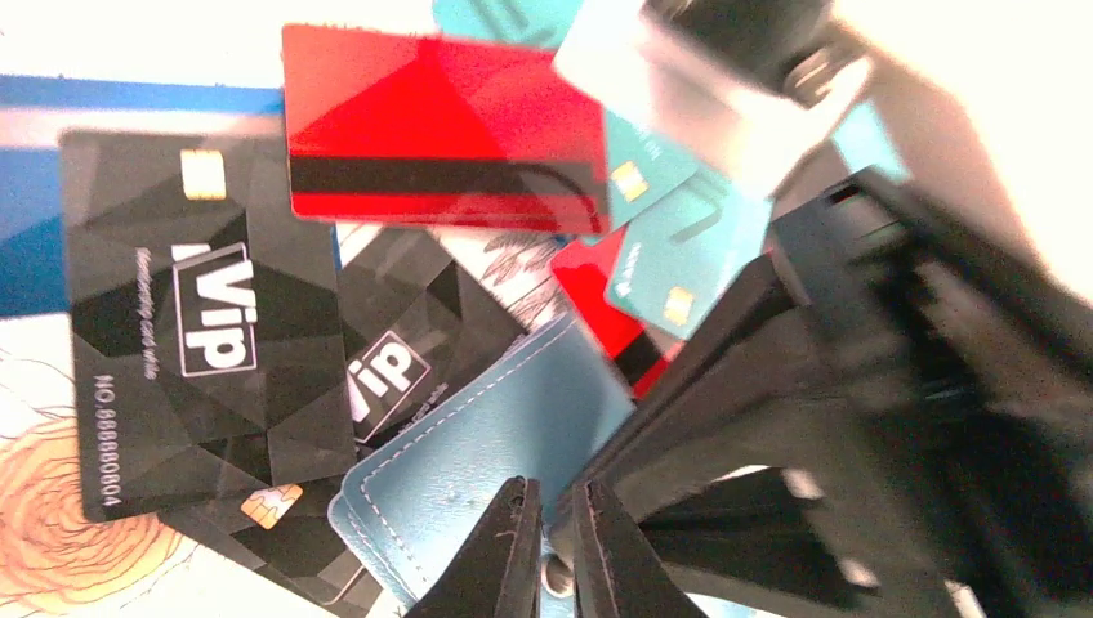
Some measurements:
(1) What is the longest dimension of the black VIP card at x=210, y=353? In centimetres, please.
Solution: About 8.4 centimeters
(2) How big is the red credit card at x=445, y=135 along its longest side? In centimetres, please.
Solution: About 9.1 centimeters
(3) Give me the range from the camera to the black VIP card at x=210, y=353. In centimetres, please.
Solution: About 12.6 centimeters
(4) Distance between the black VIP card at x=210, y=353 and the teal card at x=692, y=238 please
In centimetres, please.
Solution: About 14.5 centimeters
